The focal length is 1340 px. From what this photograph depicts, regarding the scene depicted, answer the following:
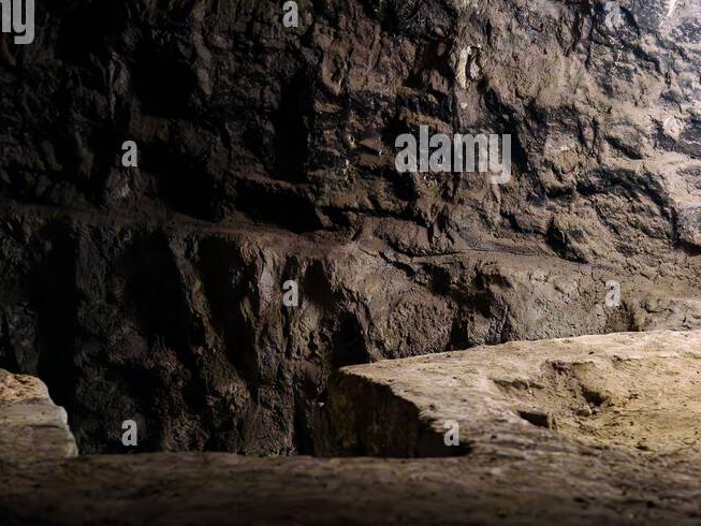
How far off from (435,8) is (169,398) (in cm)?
185

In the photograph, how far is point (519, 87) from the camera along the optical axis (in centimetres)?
518

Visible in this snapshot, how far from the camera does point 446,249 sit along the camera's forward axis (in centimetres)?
528

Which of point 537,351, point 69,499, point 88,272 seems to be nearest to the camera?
point 69,499

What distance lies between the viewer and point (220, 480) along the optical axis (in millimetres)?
2886

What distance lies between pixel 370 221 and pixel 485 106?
643 millimetres

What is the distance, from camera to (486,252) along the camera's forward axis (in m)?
5.27

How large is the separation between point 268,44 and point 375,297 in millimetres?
1066

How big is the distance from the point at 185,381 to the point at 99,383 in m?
0.34

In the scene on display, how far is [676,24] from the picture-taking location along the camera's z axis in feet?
16.6

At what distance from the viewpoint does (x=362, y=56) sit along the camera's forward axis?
5181 millimetres

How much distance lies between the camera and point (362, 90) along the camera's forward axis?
205 inches

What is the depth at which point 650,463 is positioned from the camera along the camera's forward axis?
10.4ft

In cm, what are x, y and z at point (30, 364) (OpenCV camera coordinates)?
(-125, 39, 538)

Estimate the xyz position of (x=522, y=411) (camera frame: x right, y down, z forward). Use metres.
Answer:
(0.49, 0.42, 3.78)

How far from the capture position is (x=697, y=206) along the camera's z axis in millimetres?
5218

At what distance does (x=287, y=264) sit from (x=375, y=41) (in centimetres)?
93

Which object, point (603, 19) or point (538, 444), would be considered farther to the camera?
point (603, 19)

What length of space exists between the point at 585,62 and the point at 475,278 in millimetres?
949

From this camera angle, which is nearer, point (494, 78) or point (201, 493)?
point (201, 493)

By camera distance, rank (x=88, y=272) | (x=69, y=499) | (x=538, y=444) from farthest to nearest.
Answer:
(x=88, y=272) → (x=538, y=444) → (x=69, y=499)

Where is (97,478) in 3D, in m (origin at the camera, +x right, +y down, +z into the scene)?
(-0.53, 0.45, 2.89)

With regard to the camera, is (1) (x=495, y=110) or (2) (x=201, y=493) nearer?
(2) (x=201, y=493)
